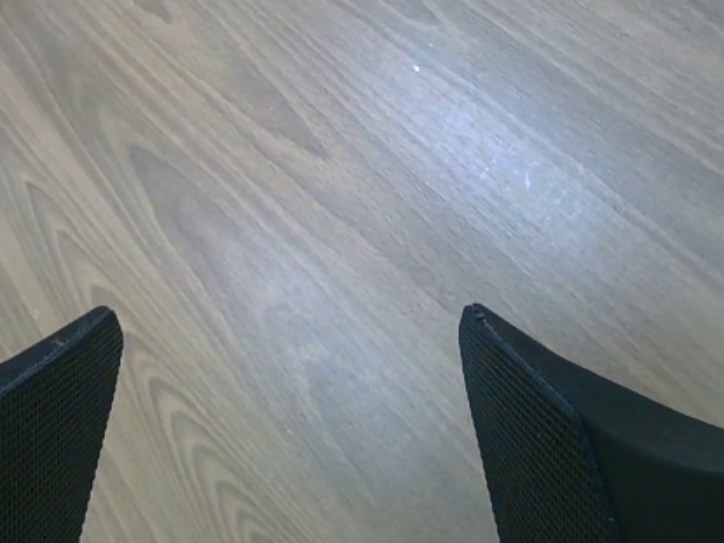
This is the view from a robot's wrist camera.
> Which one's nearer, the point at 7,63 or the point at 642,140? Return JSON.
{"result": "point at 642,140"}
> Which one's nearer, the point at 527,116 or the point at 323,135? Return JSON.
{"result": "point at 527,116"}
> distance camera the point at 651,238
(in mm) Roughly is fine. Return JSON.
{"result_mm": 237}
